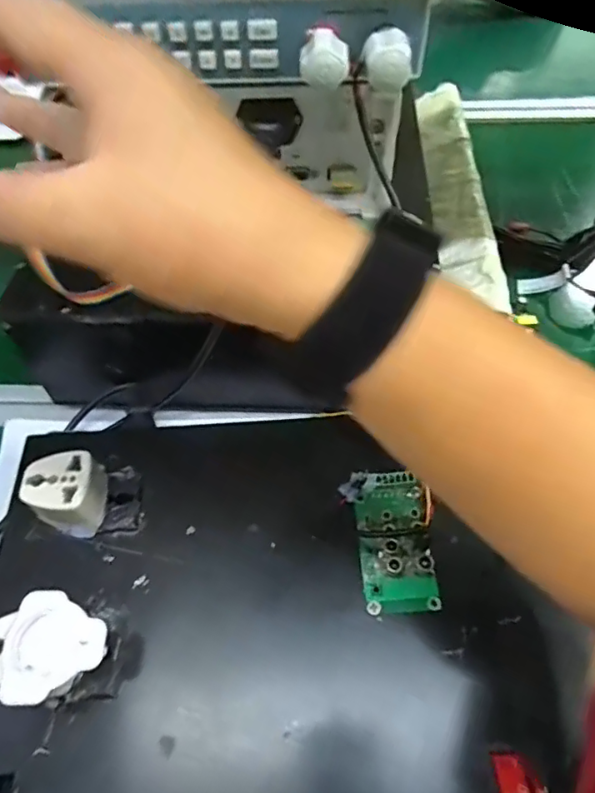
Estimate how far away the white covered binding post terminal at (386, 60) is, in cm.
25.6
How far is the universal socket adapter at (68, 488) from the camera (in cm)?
32.0
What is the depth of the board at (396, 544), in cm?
30.6
